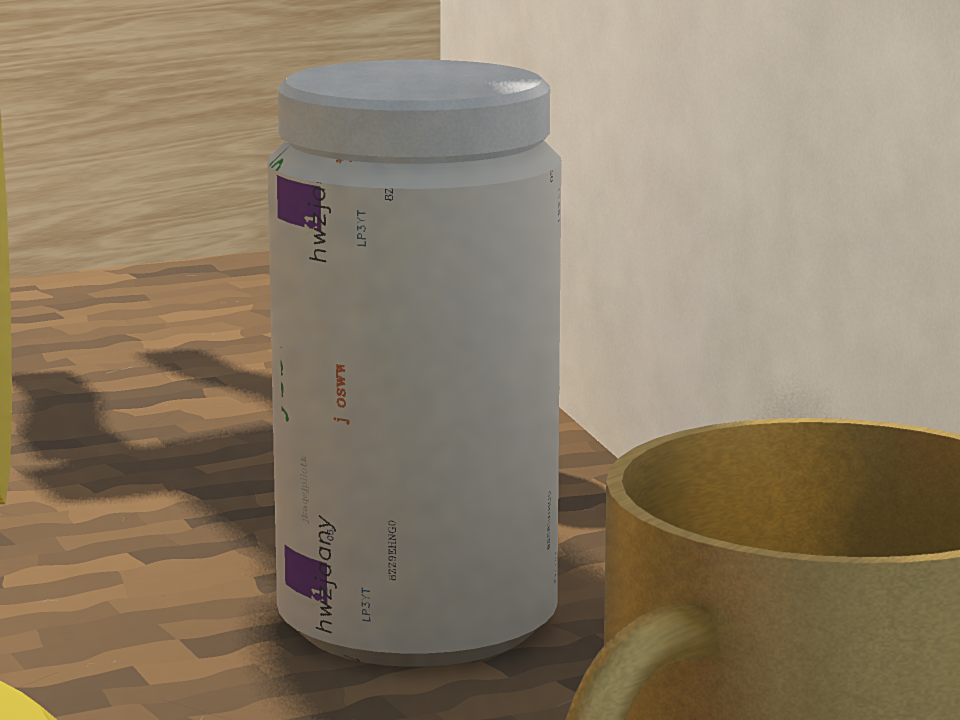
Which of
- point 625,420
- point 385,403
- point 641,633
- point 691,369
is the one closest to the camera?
point 641,633

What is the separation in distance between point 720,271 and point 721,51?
61 millimetres

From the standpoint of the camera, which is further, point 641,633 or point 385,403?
point 385,403

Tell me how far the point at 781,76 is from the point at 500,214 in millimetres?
95

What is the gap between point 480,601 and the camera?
626 millimetres

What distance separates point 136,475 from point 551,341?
0.200m

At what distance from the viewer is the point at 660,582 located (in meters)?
0.463

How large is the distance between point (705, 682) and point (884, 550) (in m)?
0.084

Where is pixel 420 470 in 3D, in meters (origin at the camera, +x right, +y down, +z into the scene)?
(-0.014, 0.027, 0.612)

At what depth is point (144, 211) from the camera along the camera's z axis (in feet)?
14.888

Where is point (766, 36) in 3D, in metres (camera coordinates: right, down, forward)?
(0.074, -0.084, 0.657)

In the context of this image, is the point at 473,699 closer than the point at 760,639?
No

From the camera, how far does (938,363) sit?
1.889 ft

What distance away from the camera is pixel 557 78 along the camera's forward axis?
0.827 metres

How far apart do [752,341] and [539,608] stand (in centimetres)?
9.8

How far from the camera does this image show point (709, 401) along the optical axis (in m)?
0.717

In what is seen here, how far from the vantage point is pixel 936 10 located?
56.4 centimetres

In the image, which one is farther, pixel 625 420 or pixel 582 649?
pixel 625 420

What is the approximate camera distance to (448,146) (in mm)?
595

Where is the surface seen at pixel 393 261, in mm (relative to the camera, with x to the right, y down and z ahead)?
(-20, -23, 599)

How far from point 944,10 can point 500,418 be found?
14.5 centimetres

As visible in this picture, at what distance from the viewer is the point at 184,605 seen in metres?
0.673

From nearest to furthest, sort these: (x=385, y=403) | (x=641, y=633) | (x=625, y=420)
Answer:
(x=641, y=633) → (x=385, y=403) → (x=625, y=420)
